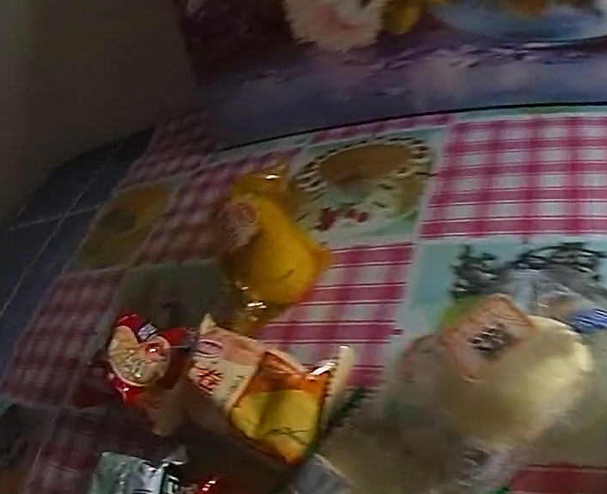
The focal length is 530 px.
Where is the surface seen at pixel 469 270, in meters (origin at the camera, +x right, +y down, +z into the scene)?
(0.087, 0.012, 0.265)

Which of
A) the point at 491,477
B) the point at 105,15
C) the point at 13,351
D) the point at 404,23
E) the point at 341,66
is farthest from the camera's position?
the point at 105,15

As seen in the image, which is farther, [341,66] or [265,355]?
[341,66]

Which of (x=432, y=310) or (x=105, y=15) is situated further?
(x=105, y=15)

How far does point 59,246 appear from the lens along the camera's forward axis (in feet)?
1.799

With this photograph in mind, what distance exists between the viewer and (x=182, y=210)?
45.4cm

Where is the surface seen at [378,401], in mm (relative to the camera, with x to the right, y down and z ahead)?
(31, 65, 215)

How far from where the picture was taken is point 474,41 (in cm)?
34.8

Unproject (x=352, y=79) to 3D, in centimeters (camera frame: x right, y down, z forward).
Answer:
(3.3, -13.6, 40.9)

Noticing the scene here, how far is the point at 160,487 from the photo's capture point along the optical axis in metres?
0.228

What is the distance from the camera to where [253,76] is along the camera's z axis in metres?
0.449

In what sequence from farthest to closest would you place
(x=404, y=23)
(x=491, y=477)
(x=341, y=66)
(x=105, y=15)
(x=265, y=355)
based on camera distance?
(x=105, y=15), (x=341, y=66), (x=404, y=23), (x=265, y=355), (x=491, y=477)

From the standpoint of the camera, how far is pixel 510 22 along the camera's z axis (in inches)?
12.93

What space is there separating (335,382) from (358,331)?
0.049 meters

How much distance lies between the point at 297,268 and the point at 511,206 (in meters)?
0.126

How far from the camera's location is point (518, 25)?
326mm

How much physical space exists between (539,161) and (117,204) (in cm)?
41.8

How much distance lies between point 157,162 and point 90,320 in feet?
0.717

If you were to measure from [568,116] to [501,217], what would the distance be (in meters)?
0.116

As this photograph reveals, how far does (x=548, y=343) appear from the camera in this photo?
0.158m

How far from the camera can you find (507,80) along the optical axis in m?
0.351

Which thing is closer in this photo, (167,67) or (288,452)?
(288,452)

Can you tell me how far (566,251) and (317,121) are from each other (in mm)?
258
